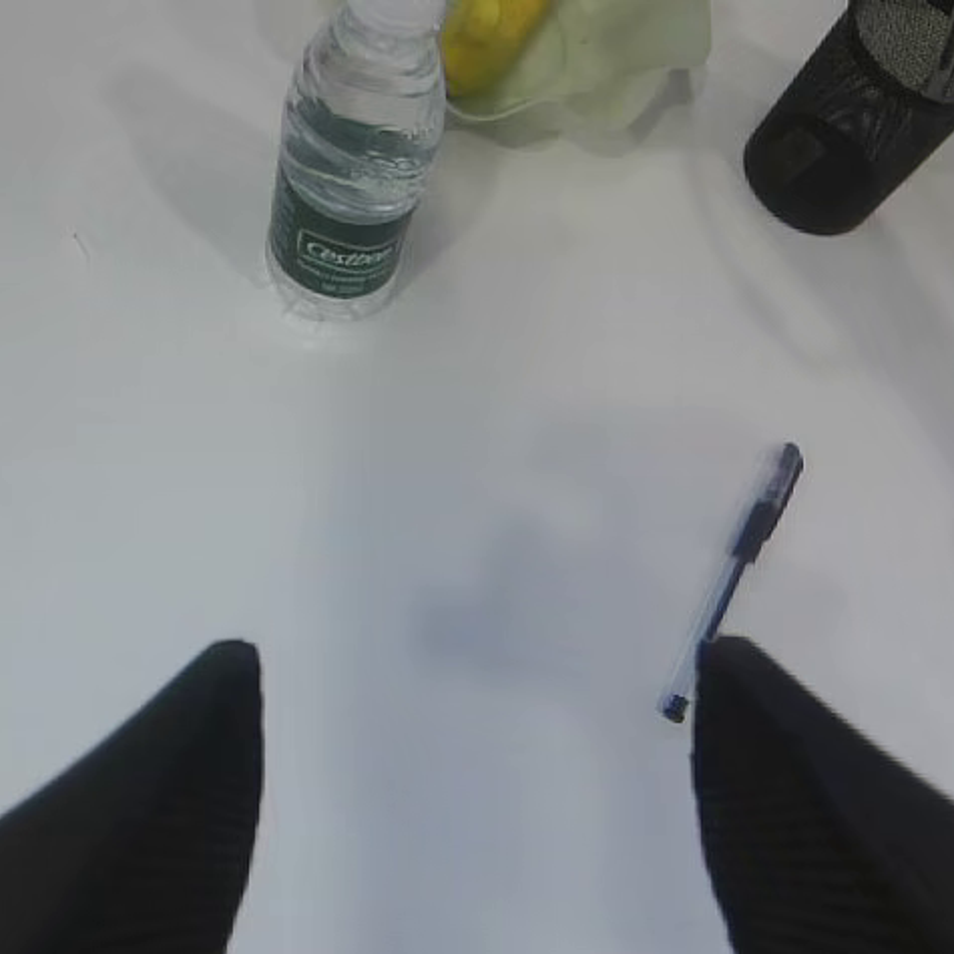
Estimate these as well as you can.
Question: Which is closer to your fingertips, the bottle or the pen?
Answer: the bottle

